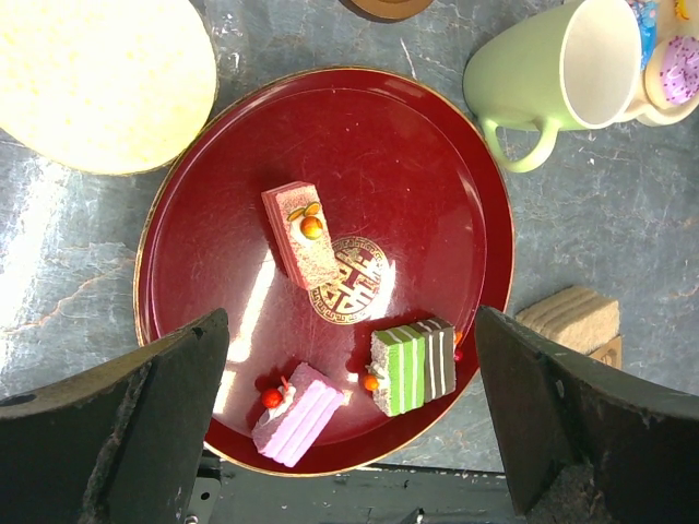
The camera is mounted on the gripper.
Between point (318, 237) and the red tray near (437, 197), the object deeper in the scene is the red tray near (437, 197).
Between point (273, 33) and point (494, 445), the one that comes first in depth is point (273, 33).
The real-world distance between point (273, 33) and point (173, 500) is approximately 26.6 cm.
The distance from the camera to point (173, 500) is 10.5 cm.
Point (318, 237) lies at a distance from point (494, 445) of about 34.4 cm.
